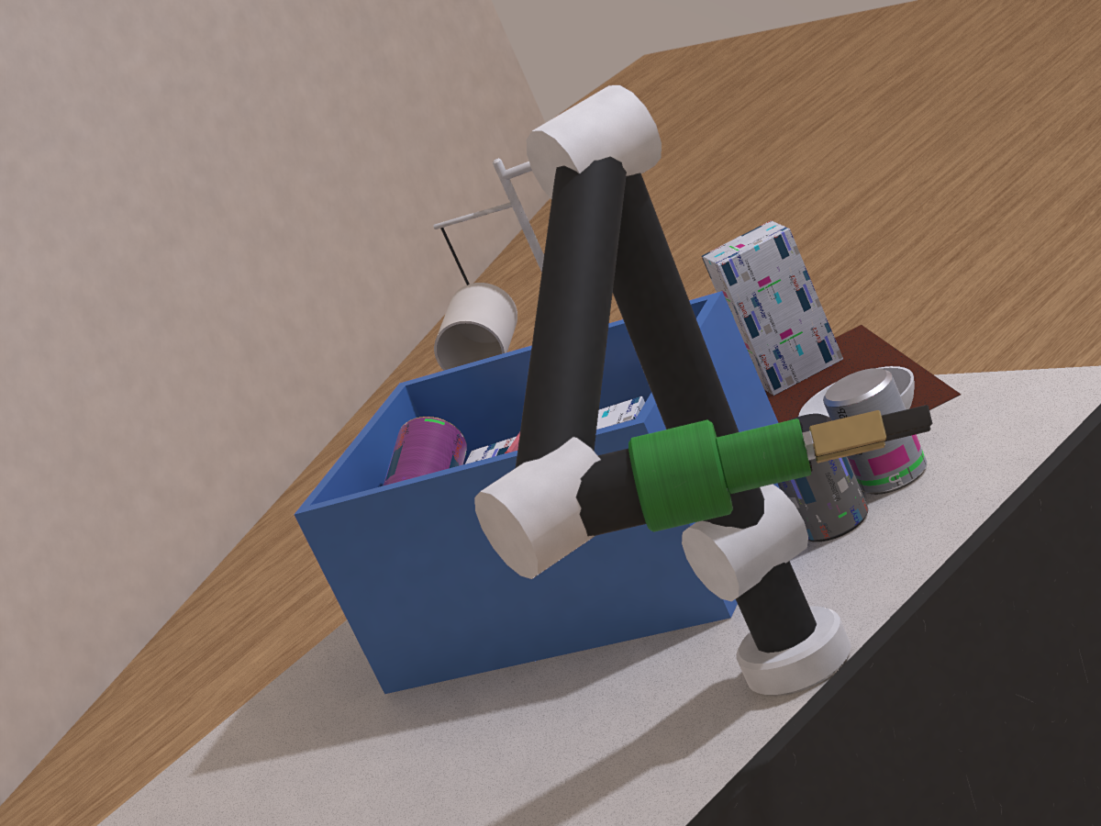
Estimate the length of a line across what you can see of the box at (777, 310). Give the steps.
Physical size ~ 18.2 cm
Endpoints: (740, 236), (810, 376)
Size in the image = sqrt((810 - 740)**2 + (376 - 236)**2) = 157 px
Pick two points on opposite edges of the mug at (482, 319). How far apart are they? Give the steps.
Physical size ~ 9.5 cm
Endpoints: (438, 332), (516, 310)
Size in the image = sqrt((516 - 438)**2 + (332 - 310)**2) = 81 px
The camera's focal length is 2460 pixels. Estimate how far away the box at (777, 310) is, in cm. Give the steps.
Distance from the camera = focal length * physical size / size in the image = 2460 * 18.2 / 157 = 285.2 cm
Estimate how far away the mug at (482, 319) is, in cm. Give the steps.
Distance from the camera = focal length * physical size / size in the image = 2460 * 9.5 / 81 = 288.5 cm
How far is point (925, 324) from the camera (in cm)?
540.1
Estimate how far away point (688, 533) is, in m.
2.18
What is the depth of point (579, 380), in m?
1.89
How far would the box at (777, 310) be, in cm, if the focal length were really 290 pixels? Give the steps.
Distance from the camera = focal length * physical size / size in the image = 290 * 18.2 / 157 = 33.6 cm
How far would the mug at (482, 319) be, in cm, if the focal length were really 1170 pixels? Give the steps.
Distance from the camera = focal length * physical size / size in the image = 1170 * 9.5 / 81 = 137.2 cm
